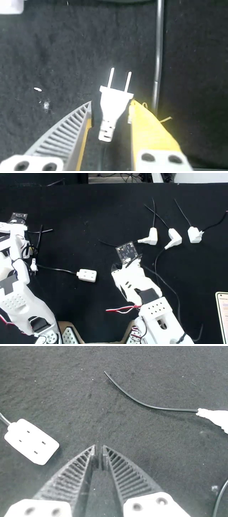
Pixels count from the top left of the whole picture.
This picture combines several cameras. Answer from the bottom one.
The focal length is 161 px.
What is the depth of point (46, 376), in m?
0.213
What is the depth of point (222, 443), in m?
0.186
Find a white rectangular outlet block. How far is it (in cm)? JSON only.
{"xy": [32, 441], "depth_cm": 16.4}
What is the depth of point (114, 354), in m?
0.227
